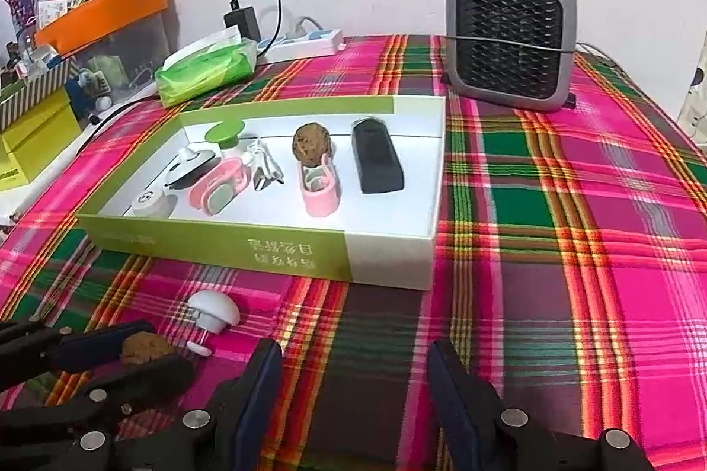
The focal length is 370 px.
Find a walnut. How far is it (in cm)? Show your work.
Pixel: (312, 141)
Edges: (298, 161), (323, 127)
Size in pixels = √((323 - 298)² + (161 - 127)²) = 42 px
True size ≈ 2.9 cm
Distance = focal length × true size / size in pixels = 370 × 2.9 / 42 = 25.5 cm
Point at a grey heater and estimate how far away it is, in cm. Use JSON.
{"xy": [522, 12], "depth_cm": 22.2}
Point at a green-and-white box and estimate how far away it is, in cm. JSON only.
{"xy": [381, 237], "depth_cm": 15.0}
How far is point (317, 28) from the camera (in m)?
0.54
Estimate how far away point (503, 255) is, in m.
0.18
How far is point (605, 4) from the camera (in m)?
0.38
